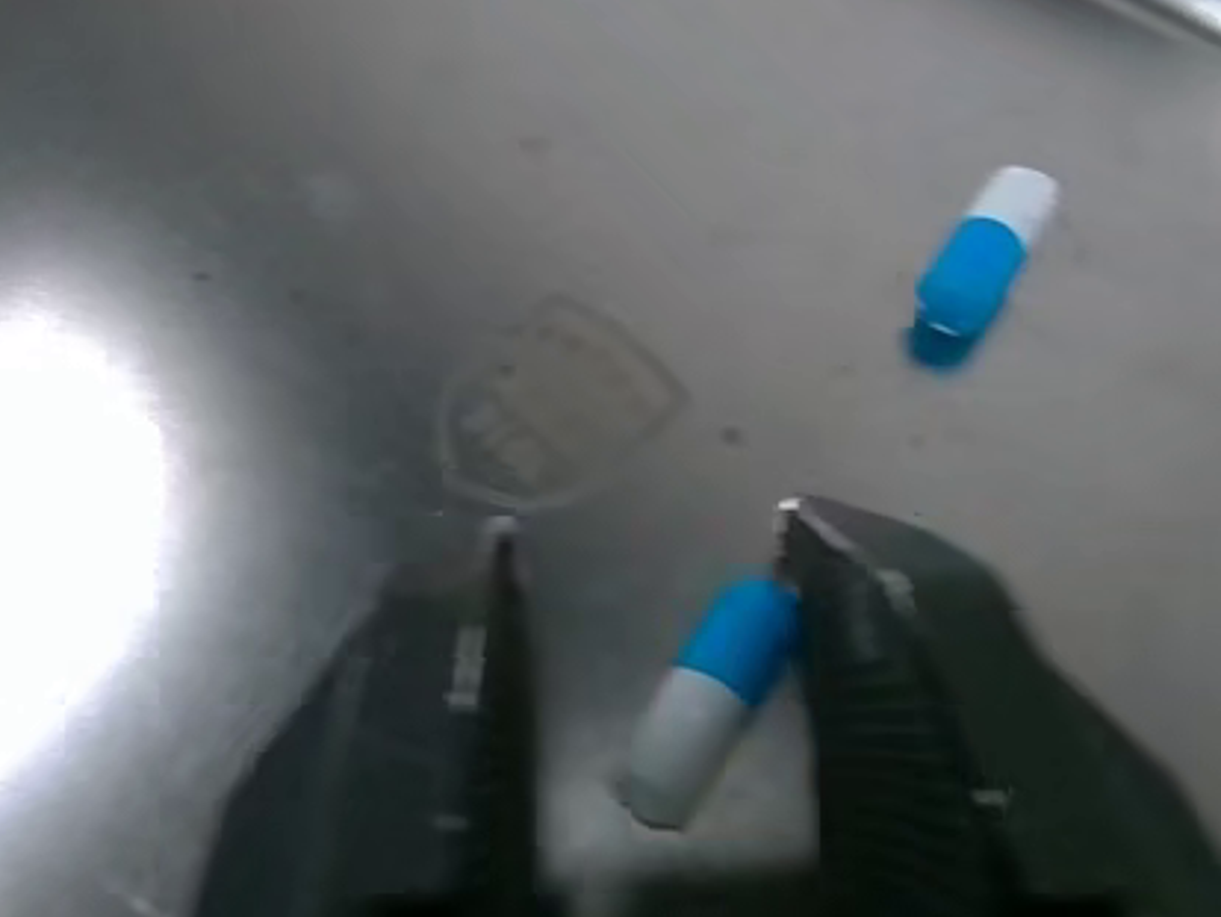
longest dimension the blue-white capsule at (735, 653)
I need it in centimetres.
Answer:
2.3 cm.
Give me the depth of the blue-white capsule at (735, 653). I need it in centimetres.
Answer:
9.7 cm.
